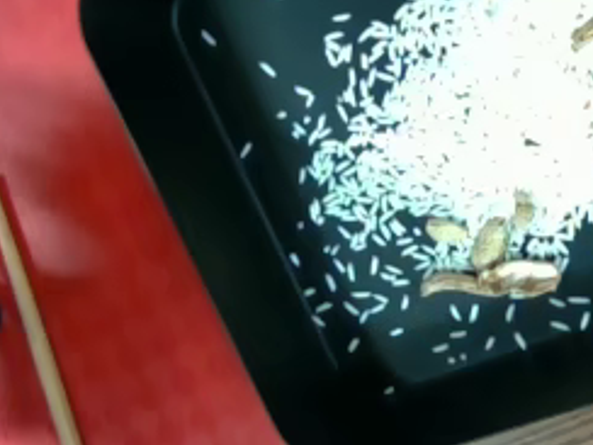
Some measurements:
- Compare the depth of pixel (268, 385) and pixel (115, 317); which is closer to the camera?
- Pixel (268, 385) sits closer.
